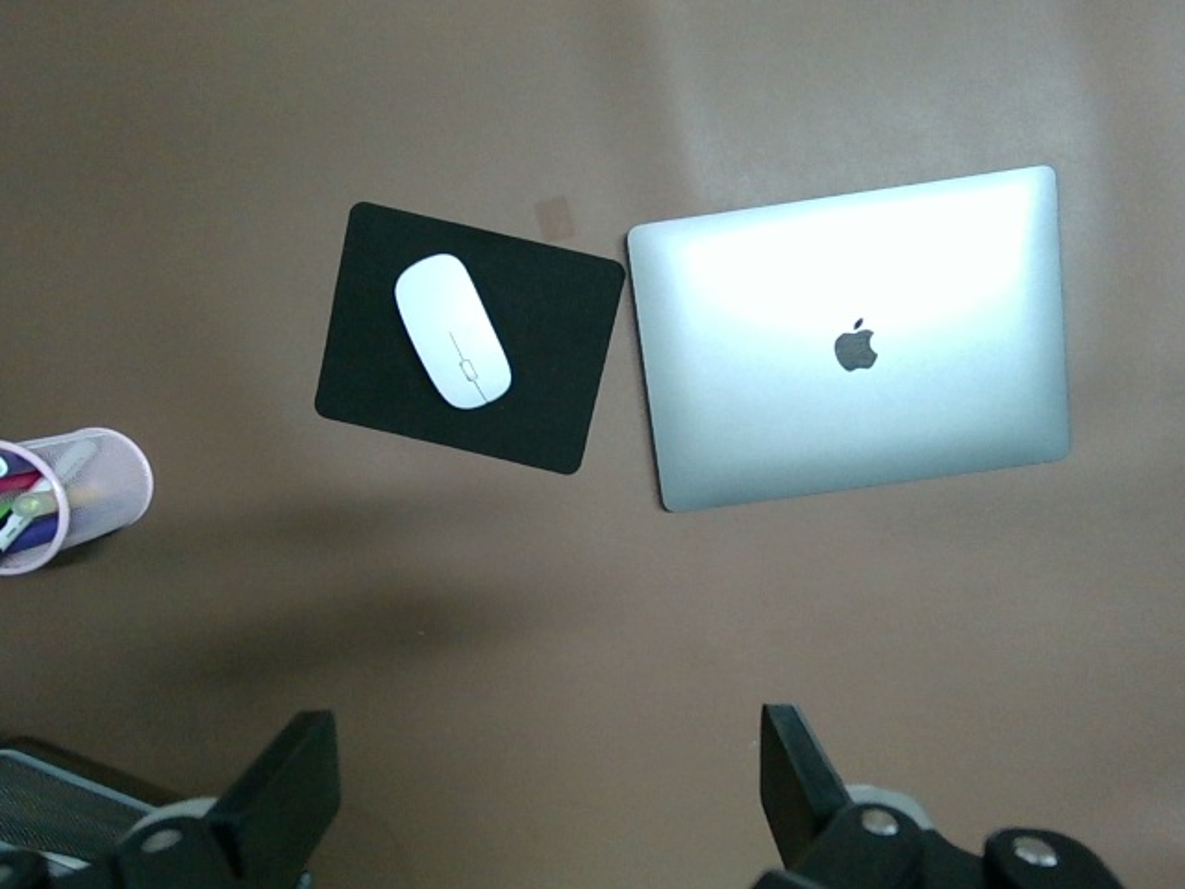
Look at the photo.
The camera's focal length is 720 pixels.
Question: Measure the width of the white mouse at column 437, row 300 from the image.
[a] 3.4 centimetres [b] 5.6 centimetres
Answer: b

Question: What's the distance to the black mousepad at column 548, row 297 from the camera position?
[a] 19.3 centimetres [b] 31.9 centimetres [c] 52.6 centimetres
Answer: c

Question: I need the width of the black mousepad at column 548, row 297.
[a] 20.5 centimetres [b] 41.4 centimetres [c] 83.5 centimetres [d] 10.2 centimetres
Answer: a

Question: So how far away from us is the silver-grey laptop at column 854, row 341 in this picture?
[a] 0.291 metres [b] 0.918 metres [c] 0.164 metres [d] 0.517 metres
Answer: d

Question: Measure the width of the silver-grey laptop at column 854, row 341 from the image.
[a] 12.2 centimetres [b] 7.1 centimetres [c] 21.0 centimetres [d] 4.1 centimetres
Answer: c

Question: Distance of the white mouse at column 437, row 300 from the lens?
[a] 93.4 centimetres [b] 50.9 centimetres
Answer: b

